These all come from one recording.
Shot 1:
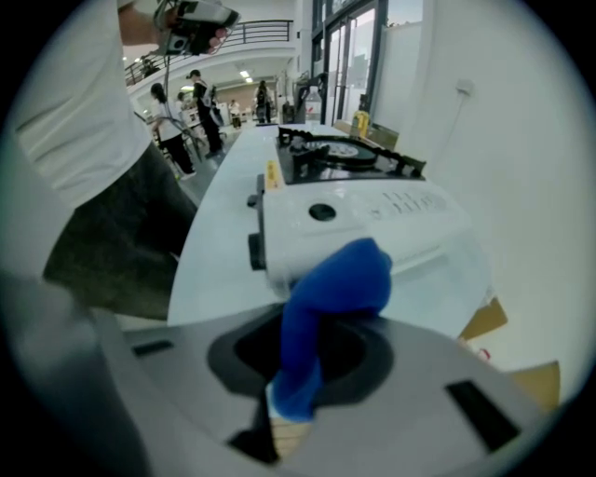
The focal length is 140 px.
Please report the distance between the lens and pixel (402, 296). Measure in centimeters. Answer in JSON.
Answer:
{"answer_cm": 14.4}
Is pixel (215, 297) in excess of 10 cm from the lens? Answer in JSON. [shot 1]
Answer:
{"answer": true}
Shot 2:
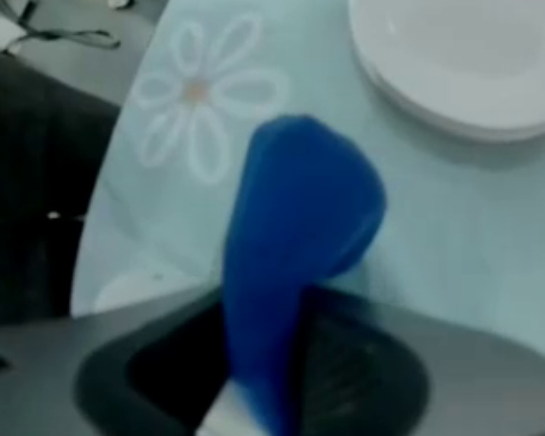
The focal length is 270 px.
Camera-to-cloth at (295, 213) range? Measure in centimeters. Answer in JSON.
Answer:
{"answer_cm": 8.5}
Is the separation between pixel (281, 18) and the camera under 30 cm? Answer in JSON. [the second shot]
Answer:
{"answer": true}
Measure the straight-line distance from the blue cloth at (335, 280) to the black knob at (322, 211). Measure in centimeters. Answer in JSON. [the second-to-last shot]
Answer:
{"answer_cm": 5.5}
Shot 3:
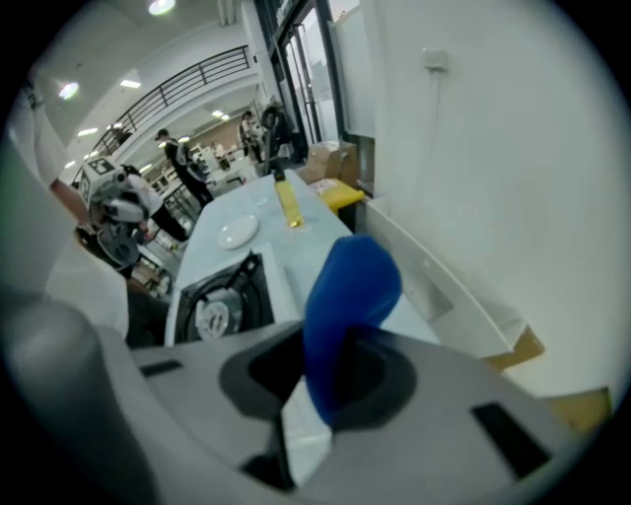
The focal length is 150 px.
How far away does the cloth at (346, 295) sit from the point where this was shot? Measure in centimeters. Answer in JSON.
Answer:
{"answer_cm": 7.8}
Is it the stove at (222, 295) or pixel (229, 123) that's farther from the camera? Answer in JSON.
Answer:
{"answer": "pixel (229, 123)"}
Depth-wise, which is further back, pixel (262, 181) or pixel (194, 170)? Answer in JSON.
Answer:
{"answer": "pixel (194, 170)"}
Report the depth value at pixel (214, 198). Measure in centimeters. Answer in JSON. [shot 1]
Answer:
{"answer_cm": 25.5}
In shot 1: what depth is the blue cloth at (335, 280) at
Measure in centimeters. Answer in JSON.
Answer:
{"answer_cm": 7.9}
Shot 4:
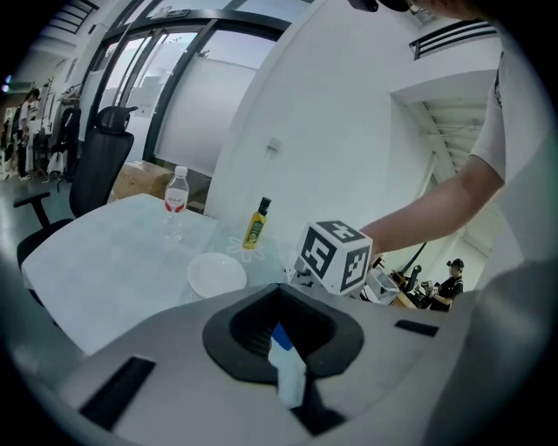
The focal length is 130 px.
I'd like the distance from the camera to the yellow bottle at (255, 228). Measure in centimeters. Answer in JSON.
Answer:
{"answer_cm": 46.9}
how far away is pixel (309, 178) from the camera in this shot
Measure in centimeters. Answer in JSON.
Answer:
{"answer_cm": 109.3}
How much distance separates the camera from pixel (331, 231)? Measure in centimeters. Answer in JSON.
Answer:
{"answer_cm": 15.0}
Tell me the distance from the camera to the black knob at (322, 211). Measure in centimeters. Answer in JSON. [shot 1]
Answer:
{"answer_cm": 11.0}
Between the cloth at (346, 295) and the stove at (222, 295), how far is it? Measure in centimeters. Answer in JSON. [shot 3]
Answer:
{"answer_cm": 24.6}
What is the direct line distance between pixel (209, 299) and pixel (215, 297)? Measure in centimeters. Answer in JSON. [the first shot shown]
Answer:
{"answer_cm": 0.9}
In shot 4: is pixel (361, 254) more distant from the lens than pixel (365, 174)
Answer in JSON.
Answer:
{"answer": false}
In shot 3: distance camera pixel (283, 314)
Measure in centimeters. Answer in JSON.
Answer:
{"answer_cm": 19.3}
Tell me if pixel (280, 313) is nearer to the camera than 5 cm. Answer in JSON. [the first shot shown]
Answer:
{"answer": false}
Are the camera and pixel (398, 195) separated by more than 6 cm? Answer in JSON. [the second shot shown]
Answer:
{"answer": true}
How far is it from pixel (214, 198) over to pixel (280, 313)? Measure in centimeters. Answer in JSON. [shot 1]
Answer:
{"answer_cm": 26.8}
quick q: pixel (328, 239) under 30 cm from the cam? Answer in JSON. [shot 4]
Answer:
{"answer": true}
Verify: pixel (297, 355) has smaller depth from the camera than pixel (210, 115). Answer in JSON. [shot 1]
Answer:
{"answer": true}
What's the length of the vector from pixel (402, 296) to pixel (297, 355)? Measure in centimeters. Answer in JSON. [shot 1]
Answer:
{"answer_cm": 14.1}
